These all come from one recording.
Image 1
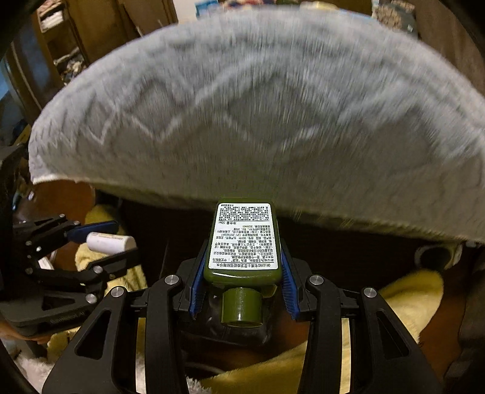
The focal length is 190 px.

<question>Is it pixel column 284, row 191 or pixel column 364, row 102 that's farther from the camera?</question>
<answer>The more distant is pixel column 284, row 191.</answer>
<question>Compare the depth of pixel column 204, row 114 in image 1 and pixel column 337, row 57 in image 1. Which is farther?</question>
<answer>Pixel column 204, row 114 in image 1 is the more distant one.</answer>
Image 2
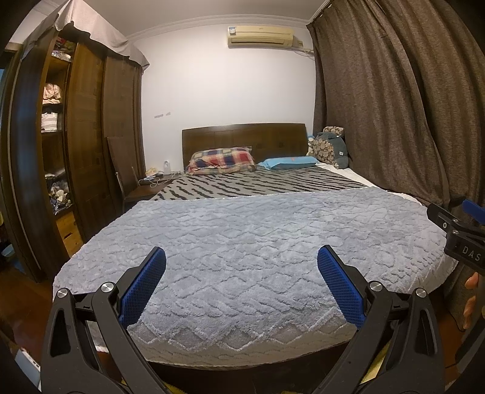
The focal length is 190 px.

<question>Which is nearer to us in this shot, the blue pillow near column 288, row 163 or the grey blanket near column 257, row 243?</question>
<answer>The grey blanket.</answer>
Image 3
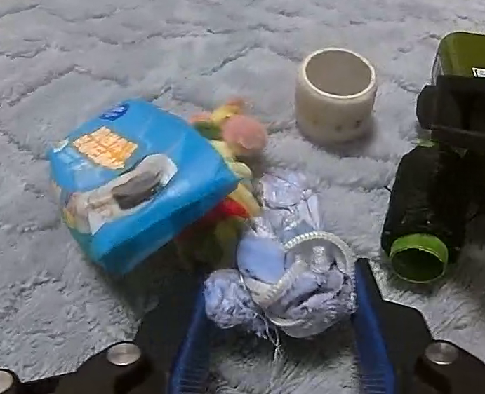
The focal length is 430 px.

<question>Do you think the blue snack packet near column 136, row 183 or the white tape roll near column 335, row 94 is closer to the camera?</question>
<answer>Pretty sure it's the blue snack packet.</answer>
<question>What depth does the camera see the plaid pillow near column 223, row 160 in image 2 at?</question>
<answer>Depth: 68.6 inches.</answer>
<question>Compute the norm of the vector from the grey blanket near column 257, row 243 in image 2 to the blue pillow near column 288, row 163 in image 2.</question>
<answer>Approximately 52.7 inches.</answer>
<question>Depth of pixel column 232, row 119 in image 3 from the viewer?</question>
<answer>The depth is 6.2 inches.</answer>
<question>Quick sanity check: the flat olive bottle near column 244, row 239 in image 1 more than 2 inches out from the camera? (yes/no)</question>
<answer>yes</answer>
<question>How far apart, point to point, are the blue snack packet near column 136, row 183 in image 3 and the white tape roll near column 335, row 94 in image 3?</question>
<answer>It comes to 3.7 inches.</answer>
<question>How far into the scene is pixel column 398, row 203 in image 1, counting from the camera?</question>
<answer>I'd say 4.9 inches.</answer>
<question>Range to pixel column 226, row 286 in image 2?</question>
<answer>Pixel column 226, row 286 in image 2 sits about 14.0 inches away.</answer>
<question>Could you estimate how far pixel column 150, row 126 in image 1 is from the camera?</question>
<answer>About 5.4 inches.</answer>
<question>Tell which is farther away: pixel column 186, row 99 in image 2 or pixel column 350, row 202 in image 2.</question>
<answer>The more distant is pixel column 186, row 99 in image 2.</answer>
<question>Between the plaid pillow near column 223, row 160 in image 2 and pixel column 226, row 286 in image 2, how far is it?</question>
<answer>Roughly 58.6 inches in a straight line.</answer>
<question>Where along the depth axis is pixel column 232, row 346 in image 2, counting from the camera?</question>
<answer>Depth: 10.4 inches.</answer>
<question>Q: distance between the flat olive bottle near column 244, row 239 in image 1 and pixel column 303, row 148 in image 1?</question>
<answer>My estimate is 2.8 inches.</answer>
